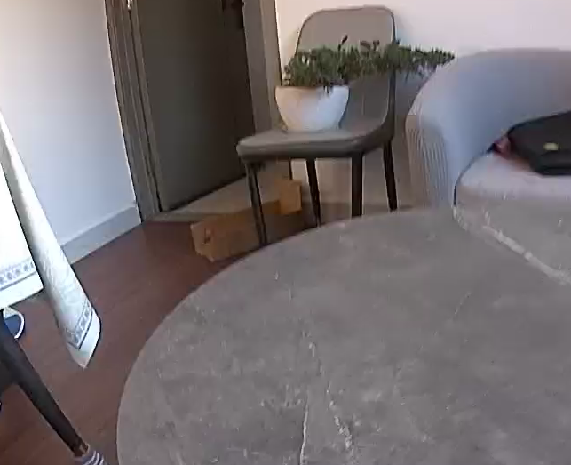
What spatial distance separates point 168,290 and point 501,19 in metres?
1.392

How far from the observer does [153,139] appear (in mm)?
2615

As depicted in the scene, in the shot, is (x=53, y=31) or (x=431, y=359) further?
(x=53, y=31)

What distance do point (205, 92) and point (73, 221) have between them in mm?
991

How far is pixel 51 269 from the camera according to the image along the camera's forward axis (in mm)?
782

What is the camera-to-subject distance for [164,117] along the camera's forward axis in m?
2.659

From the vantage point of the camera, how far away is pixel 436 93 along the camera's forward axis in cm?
123.6

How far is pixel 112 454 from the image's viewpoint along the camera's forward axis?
41.11 inches

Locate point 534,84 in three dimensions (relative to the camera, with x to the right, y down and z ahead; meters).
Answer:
(0.697, -0.478, 1.469)

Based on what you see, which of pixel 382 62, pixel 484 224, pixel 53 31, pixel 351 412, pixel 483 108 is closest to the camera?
pixel 351 412

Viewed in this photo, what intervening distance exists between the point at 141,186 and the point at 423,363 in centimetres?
249.8

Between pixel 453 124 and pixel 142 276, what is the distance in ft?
4.094

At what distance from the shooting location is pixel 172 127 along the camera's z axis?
2.717 metres

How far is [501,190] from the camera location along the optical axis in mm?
1147

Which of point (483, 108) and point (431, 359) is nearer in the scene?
point (431, 359)

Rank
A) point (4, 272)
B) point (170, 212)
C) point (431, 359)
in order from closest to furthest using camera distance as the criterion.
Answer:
point (431, 359), point (4, 272), point (170, 212)

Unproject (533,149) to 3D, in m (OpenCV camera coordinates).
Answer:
(0.606, -0.237, 1.280)

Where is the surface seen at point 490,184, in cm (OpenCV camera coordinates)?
(45.2, -12.3, 117.6)

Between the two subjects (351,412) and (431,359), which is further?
(431,359)

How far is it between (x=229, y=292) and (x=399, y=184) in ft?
5.184

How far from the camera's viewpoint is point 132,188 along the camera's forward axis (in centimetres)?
261.7

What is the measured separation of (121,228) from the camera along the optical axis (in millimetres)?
2565

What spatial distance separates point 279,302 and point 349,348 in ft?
0.277
